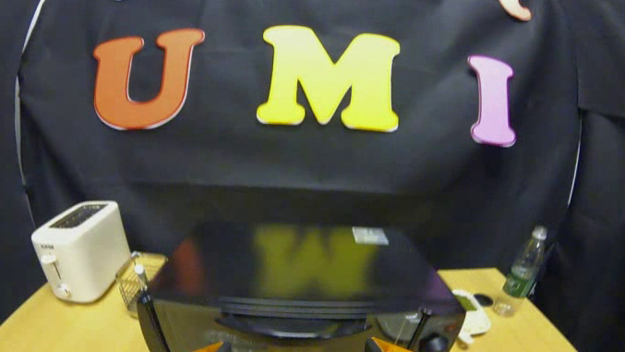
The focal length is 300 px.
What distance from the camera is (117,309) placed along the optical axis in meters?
0.38

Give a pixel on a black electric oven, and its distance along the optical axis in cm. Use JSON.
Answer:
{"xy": [294, 275], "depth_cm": 27.4}

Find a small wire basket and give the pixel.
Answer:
[132,285]

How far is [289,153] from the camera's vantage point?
0.68 m

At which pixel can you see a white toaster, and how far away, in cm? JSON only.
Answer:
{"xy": [81, 250], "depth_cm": 37.0}

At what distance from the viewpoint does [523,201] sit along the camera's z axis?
2.417 feet

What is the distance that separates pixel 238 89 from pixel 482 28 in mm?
701

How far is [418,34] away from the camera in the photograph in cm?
66.8

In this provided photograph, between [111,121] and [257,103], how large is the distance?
373 millimetres

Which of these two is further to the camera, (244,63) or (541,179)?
(541,179)

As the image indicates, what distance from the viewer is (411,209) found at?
71.3cm

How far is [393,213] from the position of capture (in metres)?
0.71

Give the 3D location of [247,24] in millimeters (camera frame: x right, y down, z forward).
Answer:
(-152, -431, 628)

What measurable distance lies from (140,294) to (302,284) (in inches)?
6.10

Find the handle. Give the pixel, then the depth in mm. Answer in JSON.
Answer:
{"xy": [289, 326], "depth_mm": 207}

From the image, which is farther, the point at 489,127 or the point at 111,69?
the point at 489,127

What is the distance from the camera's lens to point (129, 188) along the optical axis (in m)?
0.64

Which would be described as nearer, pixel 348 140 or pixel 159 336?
pixel 159 336

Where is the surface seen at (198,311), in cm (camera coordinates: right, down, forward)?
(-9.8, 12.9, 21.4)

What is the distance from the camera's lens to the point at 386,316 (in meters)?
0.22

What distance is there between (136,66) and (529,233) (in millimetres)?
1255
